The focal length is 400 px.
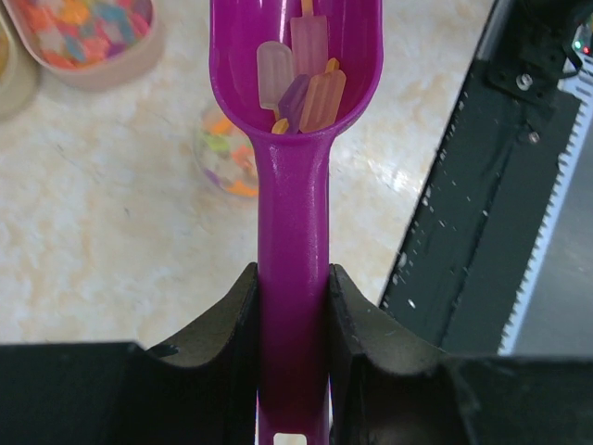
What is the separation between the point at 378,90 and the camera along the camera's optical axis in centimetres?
37.1

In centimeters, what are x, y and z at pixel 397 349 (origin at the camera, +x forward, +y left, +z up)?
(7.7, -1.9, -2.4)

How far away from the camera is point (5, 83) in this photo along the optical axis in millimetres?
292

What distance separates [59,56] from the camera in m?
0.312

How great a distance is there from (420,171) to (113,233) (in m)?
0.276

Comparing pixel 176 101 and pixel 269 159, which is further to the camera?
pixel 176 101

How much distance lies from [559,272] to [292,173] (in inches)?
14.28

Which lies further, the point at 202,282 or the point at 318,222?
the point at 202,282

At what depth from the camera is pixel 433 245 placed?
0.366 meters

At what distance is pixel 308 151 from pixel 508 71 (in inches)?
13.68

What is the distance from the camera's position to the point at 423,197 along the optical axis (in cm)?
36.8

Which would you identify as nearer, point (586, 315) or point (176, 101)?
point (176, 101)

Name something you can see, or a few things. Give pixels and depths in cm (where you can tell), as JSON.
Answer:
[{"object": "small clear jar", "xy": [221, 158]}, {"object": "scoop", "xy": [296, 185], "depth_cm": 12.2}]

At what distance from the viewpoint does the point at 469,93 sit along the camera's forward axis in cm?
38.0

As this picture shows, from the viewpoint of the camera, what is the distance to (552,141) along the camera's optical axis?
0.383m

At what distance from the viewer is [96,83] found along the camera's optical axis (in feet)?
1.064

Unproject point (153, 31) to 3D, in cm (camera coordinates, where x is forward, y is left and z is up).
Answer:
(30.8, 11.1, 14.8)

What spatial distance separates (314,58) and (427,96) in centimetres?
27.2
